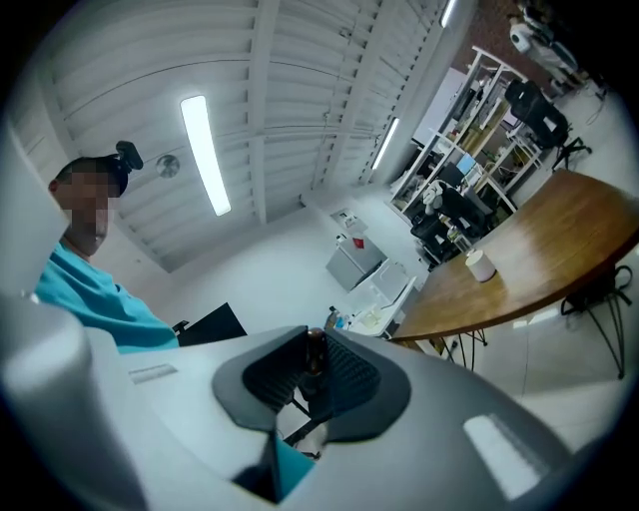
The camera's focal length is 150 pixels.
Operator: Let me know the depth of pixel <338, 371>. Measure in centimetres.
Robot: 8.0 cm
